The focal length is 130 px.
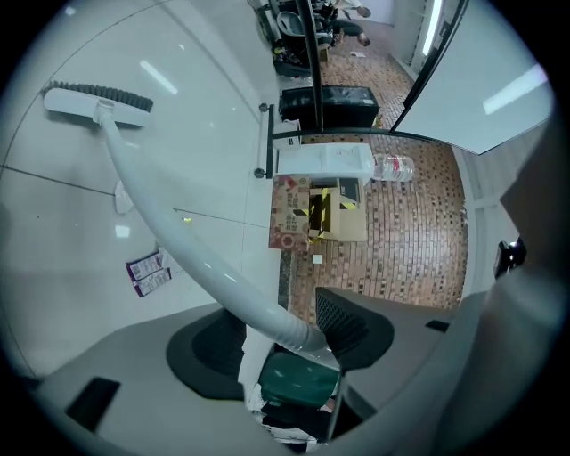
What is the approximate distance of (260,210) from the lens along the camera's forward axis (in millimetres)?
881

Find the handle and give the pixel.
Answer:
(178, 240)

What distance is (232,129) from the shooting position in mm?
530

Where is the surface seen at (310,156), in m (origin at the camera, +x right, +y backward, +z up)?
(0.257, -1.065, 0.575)

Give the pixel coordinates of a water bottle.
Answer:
(391, 167)

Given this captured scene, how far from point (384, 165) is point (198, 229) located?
1.410 m

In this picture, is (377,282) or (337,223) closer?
(337,223)

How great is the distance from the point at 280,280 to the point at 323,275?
1.494ft

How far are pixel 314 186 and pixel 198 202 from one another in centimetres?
96.7

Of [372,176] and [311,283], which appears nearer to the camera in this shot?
[372,176]

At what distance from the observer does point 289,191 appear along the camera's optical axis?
1.047m

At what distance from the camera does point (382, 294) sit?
111.6 centimetres

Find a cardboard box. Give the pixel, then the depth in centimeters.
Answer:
[316,217], 98.4 centimeters

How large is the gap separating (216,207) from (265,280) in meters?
0.727

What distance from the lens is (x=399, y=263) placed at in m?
1.103

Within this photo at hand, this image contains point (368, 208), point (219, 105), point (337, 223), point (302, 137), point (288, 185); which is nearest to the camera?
point (219, 105)

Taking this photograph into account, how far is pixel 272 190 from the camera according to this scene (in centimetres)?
108.1

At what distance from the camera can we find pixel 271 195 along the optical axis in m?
1.060

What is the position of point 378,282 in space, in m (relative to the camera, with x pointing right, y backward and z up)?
(1.020, -1.143, -0.614)

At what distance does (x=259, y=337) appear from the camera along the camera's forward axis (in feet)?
2.841
